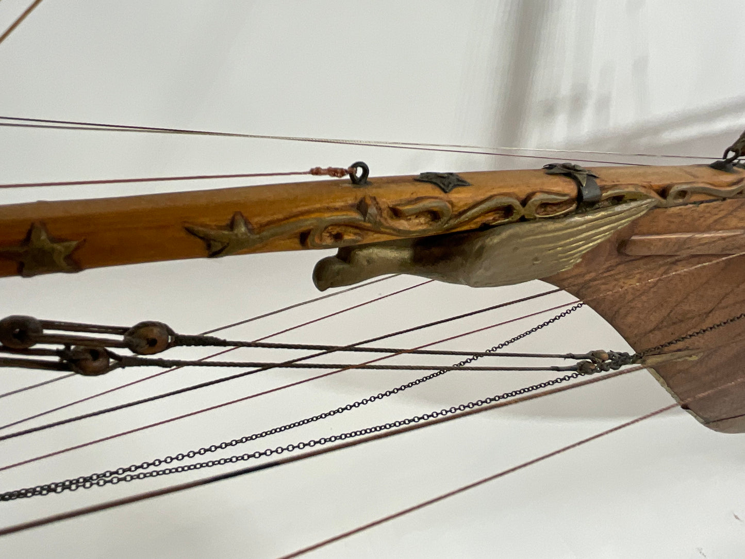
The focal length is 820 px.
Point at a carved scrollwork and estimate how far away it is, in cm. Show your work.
Pixel: (381, 222)
Opposite edges: (187, 231), (574, 204)
Span in pixels = sqrt((574 - 187)^2 + (231 - 204)^2) = 388 px
Physical span: about 8.7 cm
Depth = focal length * physical span / span in pixels = 820 * 8.7 / 388 = 18.4 cm
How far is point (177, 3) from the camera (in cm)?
24.7
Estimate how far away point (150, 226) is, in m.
0.166
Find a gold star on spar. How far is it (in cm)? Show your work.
Pixel: (226, 236)
Opposite edges: (184, 228), (255, 235)
Span in pixels = sqrt((255 - 184)^2 + (235 - 228)^2) = 71 px
Physical span: about 1.5 cm
Depth = focal length * physical span / span in pixels = 820 * 1.5 / 71 = 17.3 cm
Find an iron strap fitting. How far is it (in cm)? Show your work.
Pixel: (581, 180)
Opposite edges: (549, 163), (600, 198)
Span in pixels = sqrt((600 - 549)^2 + (198 - 163)^2) = 62 px
Physical span: about 1.6 cm
Depth = focal length * physical span / span in pixels = 820 * 1.6 / 62 = 21.2 cm
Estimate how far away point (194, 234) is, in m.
0.169
